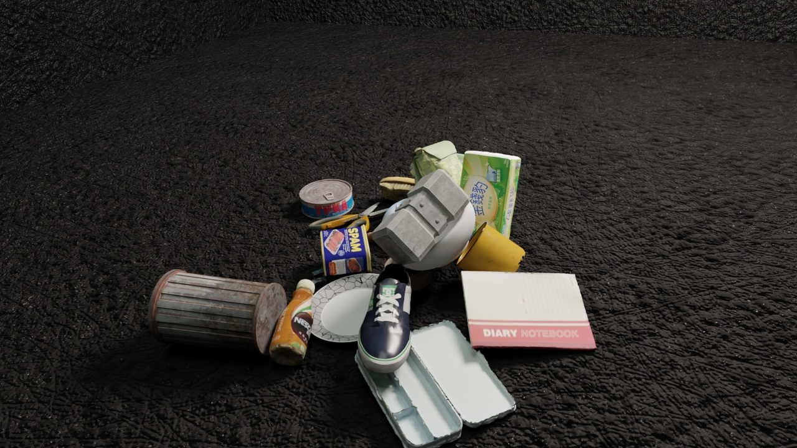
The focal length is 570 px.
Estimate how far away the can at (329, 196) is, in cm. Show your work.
Edges: (299, 199), (353, 199)
True size across the line of sight ~ 13.2 cm
Size in the image = 353 - 299 = 54 px
Distance = focal length * true size / size in the image = 570 * 13.2 / 54 = 139.3 cm
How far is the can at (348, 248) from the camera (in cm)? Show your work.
Edges: (321, 254), (369, 248)
True size across the line of sight ~ 9.8 cm
Size in the image = sqrt((369 - 321)**2 + (254 - 248)**2) = 48 px
Distance = focal length * true size / size in the image = 570 * 9.8 / 48 = 116.4 cm
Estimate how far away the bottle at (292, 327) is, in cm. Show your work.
Edges: (311, 280), (282, 365)
True size across the line of sight ~ 15.6 cm
Size in the image = sqrt((311 - 282)**2 + (365 - 280)**2) = 90 px
Distance = focal length * true size / size in the image = 570 * 15.6 / 90 = 98.8 cm
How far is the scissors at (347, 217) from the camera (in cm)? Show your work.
Edges: (316, 230), (386, 209)
True size across the line of sight ~ 17.1 cm
Size in the image = sqrt((386 - 316)**2 + (230 - 209)**2) = 73 px
Distance = focal length * true size / size in the image = 570 * 17.1 / 73 = 133.5 cm
